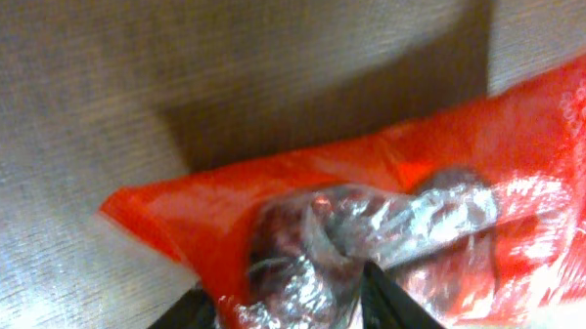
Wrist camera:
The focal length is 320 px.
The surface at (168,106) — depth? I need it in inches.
About 3.1 inches.
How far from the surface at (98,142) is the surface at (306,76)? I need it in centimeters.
About 5.5 centimeters.
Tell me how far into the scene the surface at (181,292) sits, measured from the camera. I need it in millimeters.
About 101 millimeters.
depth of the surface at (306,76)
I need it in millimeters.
About 87 millimeters.
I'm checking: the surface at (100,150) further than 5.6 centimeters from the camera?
Yep.
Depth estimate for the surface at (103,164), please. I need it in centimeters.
About 7.9 centimeters.
